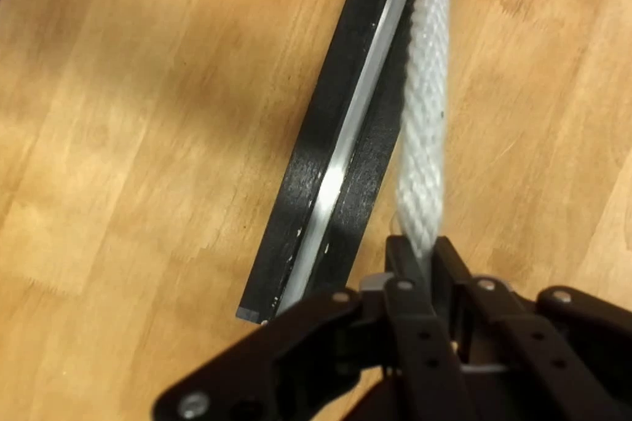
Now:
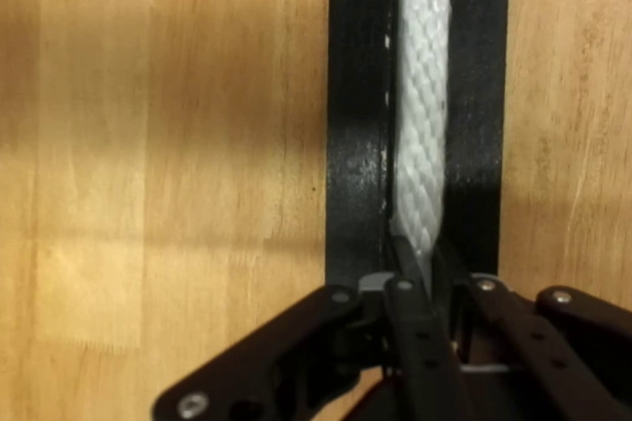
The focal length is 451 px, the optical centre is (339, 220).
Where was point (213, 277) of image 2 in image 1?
[155, 262]
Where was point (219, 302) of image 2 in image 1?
[154, 280]
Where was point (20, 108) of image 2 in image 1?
[36, 92]
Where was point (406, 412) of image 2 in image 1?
on the gripper
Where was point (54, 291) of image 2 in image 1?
[18, 235]
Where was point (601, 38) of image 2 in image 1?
hidden
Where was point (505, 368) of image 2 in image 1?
on the gripper
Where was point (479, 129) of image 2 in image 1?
[350, 240]
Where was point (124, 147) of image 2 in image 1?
[116, 152]
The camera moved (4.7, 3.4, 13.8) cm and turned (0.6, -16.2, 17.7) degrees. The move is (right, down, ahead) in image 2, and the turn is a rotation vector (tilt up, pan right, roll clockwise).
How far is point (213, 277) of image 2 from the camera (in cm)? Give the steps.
Match in image 1: (155, 262)
Lens distortion: small
With the camera's turn undone = (155, 262) rotated by (-0.6, 16.2, -17.7) degrees = (310, 296)
Shift in x = 310 − 213 = 97 px
Pixels from centre = 310 − 339 = -29 px
Depth = (focal length × move right − pixels from centre × move ahead) ÷ shift = (451 × 4.7 − (-29) × 13.8) ÷ 97 = (2119.7 − (-400.2)) ÷ 97 = 2519.9 ÷ 97 = 26.0 cm
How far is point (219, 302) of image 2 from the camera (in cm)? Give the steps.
Match in image 1: (154, 280)
Lens distortion: small
With the camera's turn undone = (154, 280) rotated by (-0.6, 16.2, -17.7) degrees = (314, 312)
Shift in x = 314 − 219 = 95 px
Pixels from centre = 314 − 339 = -25 px
Depth = (focal length × move right − pixels from centre × move ahead) ÷ shift = (451 × 4.7 − (-25) × 13.8) ÷ 95 = (2119.7 − (-345)) ÷ 95 = 2464.7 ÷ 95 = 25.9 cm
